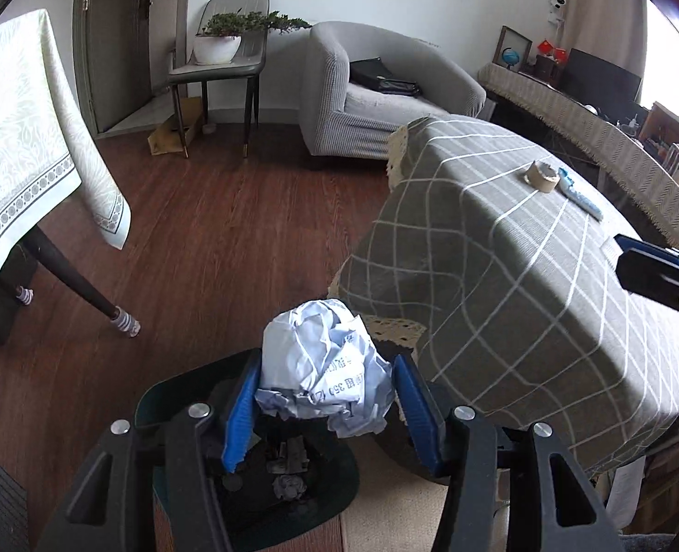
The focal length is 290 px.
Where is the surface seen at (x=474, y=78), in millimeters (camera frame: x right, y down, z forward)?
(834, -1210, 1287)

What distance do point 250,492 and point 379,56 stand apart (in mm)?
1737

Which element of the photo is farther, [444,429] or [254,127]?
[254,127]

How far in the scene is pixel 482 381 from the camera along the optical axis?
158 millimetres

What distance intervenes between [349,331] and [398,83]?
126.8cm

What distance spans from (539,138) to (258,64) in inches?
63.76

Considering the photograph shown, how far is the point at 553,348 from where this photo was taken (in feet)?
0.408

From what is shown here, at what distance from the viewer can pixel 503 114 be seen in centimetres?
121.7

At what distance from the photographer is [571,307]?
4.69 inches

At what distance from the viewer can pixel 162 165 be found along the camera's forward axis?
1063 millimetres

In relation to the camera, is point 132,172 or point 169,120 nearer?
point 132,172

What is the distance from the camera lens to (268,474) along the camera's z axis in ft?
1.416

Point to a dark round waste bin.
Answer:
(347, 480)

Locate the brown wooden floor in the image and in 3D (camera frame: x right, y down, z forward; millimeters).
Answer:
(222, 237), at (-361, -122, 823)

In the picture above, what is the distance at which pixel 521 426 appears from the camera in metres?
0.164

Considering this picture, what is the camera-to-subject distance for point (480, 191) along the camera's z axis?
0.579 feet

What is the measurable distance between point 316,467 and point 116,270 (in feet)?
2.537

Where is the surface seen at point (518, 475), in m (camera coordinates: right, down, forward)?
(0.051, 0.055, 0.053)

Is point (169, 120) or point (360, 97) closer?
point (360, 97)
